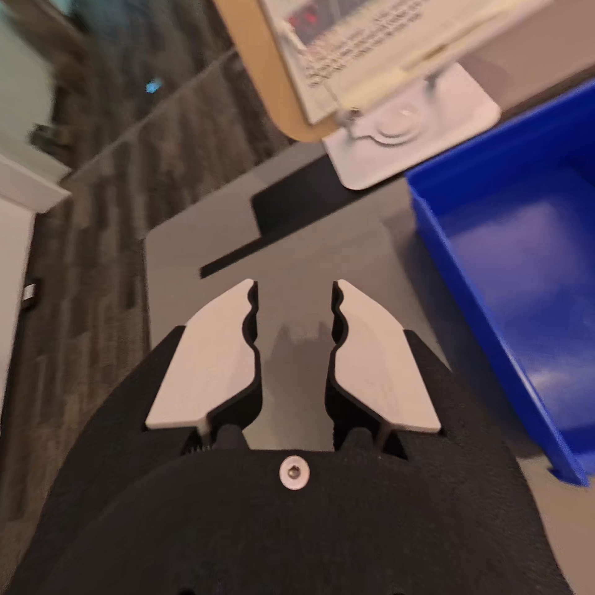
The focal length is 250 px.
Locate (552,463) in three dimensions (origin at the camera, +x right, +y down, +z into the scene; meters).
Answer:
(0.213, 0.138, 0.208)

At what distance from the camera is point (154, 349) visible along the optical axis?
8.2 centimetres

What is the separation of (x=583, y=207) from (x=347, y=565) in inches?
16.67

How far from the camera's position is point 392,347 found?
8.6 cm

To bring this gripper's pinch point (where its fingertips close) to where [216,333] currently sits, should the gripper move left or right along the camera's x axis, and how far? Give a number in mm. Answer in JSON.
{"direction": "left", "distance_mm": 28}

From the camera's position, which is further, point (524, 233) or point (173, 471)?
point (524, 233)

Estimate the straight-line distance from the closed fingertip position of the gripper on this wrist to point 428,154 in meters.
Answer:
0.35

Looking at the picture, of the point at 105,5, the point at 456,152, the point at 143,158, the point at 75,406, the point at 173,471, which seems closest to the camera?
the point at 173,471

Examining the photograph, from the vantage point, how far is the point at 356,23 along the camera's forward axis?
0.739 ft

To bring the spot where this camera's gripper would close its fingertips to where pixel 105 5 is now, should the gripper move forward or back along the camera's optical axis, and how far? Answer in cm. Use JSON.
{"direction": "forward", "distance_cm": 354.4}

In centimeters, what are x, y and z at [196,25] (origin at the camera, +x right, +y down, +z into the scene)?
(-96.9, -261.5, 239.8)

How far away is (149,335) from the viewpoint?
1.49 m

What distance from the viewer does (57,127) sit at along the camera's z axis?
107.50 inches

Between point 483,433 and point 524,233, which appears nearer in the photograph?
point 483,433

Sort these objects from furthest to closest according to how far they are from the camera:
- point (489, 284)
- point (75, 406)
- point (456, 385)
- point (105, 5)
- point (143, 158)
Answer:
point (105, 5) > point (143, 158) > point (75, 406) > point (489, 284) > point (456, 385)

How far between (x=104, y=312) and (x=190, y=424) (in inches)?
82.81

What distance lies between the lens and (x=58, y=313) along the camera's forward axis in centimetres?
192.7

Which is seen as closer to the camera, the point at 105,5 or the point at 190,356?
the point at 190,356

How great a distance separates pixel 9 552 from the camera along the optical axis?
1425 mm

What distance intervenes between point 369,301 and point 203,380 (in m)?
0.07

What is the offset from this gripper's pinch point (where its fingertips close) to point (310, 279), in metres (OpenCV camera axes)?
(0.021, -0.021, 0.240)

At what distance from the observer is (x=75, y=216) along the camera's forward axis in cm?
226.1

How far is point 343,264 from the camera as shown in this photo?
0.37 meters

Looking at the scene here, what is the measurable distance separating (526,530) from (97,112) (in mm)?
4058

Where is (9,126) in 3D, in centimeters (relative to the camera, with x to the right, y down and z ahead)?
(-296.6, -175.5, 256.8)

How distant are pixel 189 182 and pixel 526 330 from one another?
198.7 cm

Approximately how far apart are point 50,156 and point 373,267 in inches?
139.61
